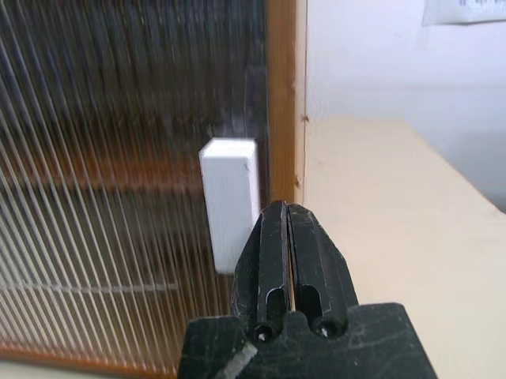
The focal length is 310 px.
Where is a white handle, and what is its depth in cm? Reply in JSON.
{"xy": [230, 200], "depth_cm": 11.3}
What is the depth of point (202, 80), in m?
0.123
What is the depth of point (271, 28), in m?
0.105
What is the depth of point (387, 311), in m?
0.061
